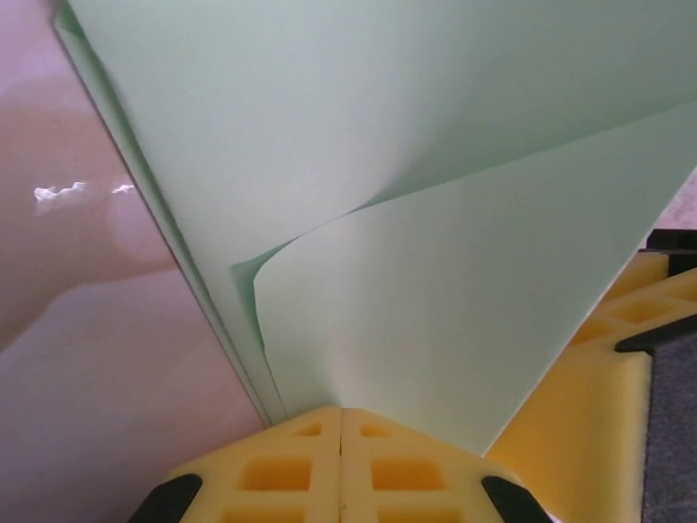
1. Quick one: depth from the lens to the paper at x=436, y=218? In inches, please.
around 3.2in
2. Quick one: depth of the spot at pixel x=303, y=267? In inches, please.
around 3.0in
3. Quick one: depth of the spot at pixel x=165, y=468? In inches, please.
around 2.8in
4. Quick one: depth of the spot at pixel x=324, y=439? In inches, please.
around 2.9in
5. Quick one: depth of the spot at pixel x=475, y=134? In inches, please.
around 3.2in
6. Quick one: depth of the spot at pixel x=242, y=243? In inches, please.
around 2.8in
